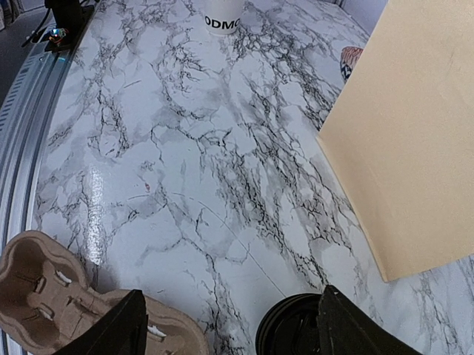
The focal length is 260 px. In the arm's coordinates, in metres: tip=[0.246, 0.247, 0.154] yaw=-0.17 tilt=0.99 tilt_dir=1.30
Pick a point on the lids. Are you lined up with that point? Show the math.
Lids: at (292, 333)
Going straight down, the gripper lands at: (210, 308)
Error right in the image ≈ 0.071 m
Error up in the image ≈ -0.026 m
Image right, in the arm's axes = (cos(yaw), sin(yaw)) = (cos(-0.17), sin(-0.17)) = (0.986, -0.169)
Image up, in the arm's axes = (-sin(yaw), cos(yaw)) = (0.169, 0.986)
Move = error right · image right + error up · image up = 0.071 · (0.986, -0.169) + (-0.026) · (0.169, 0.986) = (0.066, -0.038) m
New position = tip + move = (0.246, 0.247) + (0.066, -0.038) = (0.312, 0.209) m
Distance to move = √(0.066² + (-0.038)²) = 0.076 m
Lined up (within 0.02 m)? 0.076 ≥ 0.02, so no
